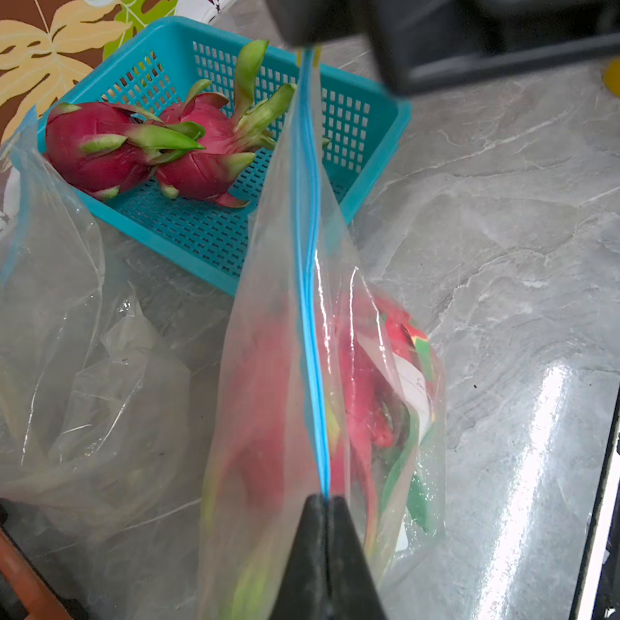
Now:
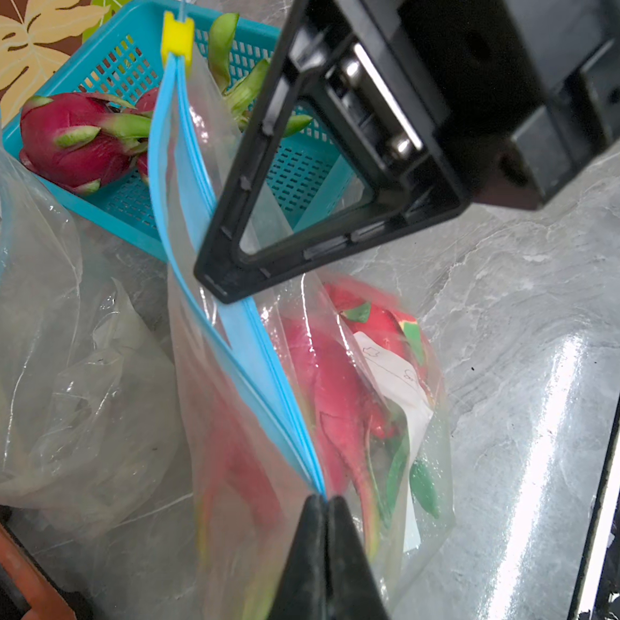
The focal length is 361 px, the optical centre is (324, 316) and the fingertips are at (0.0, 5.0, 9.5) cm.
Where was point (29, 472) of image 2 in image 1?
[47, 469]
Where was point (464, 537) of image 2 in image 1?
[467, 551]
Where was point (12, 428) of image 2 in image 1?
[31, 425]
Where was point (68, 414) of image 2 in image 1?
[85, 413]
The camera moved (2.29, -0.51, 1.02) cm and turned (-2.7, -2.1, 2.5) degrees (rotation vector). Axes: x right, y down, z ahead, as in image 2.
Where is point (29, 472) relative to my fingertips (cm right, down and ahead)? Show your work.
Match in image 1: (47, 469)
Lens distortion: small
Without the rotation = (47, 469) rotated by (2.7, 2.1, -2.5) degrees = (79, 457)
Disparity in x = 79 - 29 = 50 px
Pixels from centre = 79 - 324 = -245 px
Depth = (focal length * move right - pixels from centre * move ahead) / disparity = (361 * 2.29 - (-245) * 1.02) / 50 = (826.69 - (-249.9)) / 50 = 1076.59 / 50 = 21.5 cm
Right of the camera ≈ -17.6 cm
Down from the camera ≈ 8.8 cm
From the fingertips = (right, down, depth) - fingertips = (-17.6, 8.8, 21.5) - (0.0, 5.0, 9.5) = (-17.6, 3.8, 12.0) cm
Between the fingers? no
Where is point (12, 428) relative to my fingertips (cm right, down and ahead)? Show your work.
Match in image 1: (31, 425)
Lens distortion: small
Without the rotation = (31, 425) rotated by (2.7, 2.1, -2.5) degrees = (60, 416)
Disparity in x = 60 - 12 = 48 px
Pixels from centre = 60 - 324 = -264 px
Depth = (focal length * move right - pixels from centre * move ahead) / disparity = (361 * 2.29 - (-264) * 1.02) / 48 = (826.69 - (-269.28)) / 48 = 1095.97 / 48 = 22.8 cm
Right of the camera ≈ -19.8 cm
Down from the camera ≈ 6.7 cm
From the fingertips = (right, down, depth) - fingertips = (-19.8, 6.7, 22.8) - (0.0, 5.0, 9.5) = (-19.8, 1.7, 13.3) cm
Between the fingers? no
